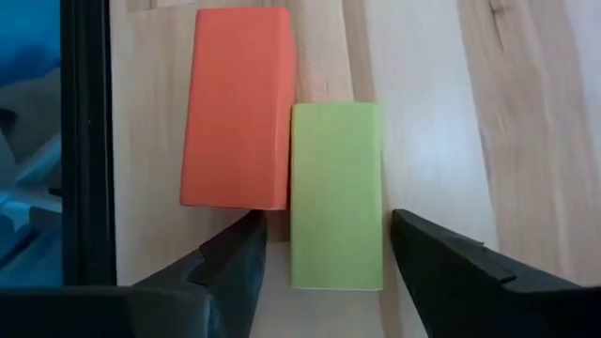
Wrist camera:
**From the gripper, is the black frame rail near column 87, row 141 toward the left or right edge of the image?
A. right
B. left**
B.

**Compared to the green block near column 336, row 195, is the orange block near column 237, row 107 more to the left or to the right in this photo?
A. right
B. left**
B.

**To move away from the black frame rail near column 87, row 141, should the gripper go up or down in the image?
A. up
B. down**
B.

